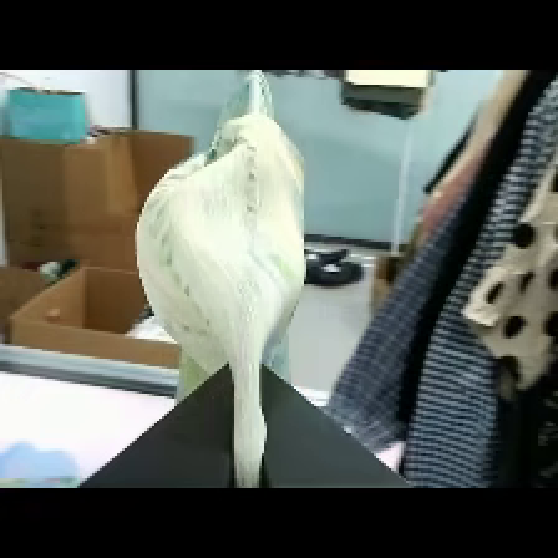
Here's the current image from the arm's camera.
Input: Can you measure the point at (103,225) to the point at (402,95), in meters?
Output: 3.003 meters
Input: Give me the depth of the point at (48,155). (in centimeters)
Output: 167.4 centimeters
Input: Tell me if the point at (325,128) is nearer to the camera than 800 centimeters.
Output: Yes
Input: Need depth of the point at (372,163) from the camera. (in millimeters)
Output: 4138 millimeters
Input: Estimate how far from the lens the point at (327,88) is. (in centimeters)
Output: 410.5 centimeters
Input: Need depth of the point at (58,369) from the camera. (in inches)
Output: 37.6 inches
